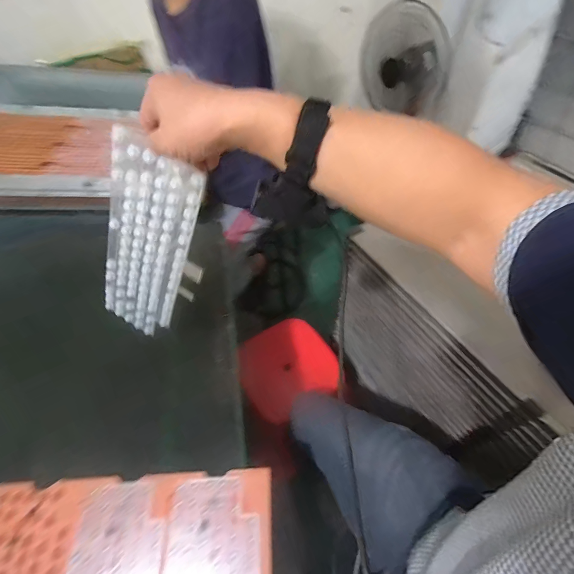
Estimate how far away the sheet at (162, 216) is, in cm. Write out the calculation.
Edge pixels: (142, 131), (134, 328)
Actual span ≈ 25.8 cm
Apparent span = √((142 - 134)² + (328 - 131)²) = 197 px
Focal length ≈ 310 px
Distance = focal length · actual span / apparent span = 310 · 25.8 / 197 = 40.6 cm
